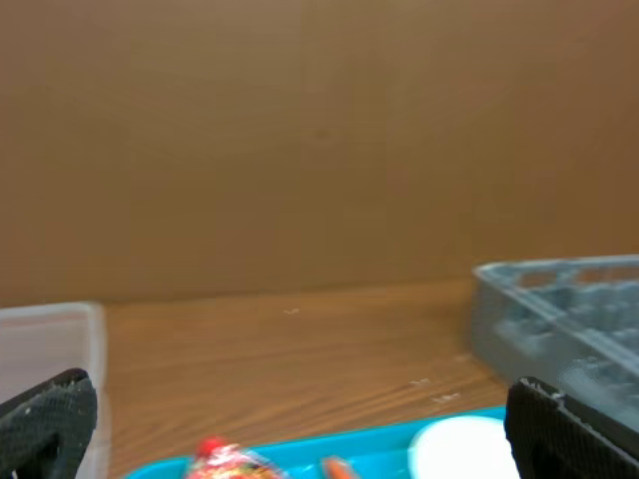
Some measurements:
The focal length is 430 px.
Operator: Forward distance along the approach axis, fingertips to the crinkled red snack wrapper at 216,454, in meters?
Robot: 0.154 meters
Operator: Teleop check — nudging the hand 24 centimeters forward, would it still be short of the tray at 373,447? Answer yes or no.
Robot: no
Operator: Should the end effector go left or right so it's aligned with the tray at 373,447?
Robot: right
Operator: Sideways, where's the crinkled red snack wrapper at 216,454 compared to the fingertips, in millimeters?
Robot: 66 millimeters to the left
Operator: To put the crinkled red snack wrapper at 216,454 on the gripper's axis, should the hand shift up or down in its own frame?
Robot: down
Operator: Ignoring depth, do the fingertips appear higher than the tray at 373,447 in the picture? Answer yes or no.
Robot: yes
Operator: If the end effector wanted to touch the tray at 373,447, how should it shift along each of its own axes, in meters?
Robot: 0.063 meters to the right, 0.258 meters down, 0.189 meters forward
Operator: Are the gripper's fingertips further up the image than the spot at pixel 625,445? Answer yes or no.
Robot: yes
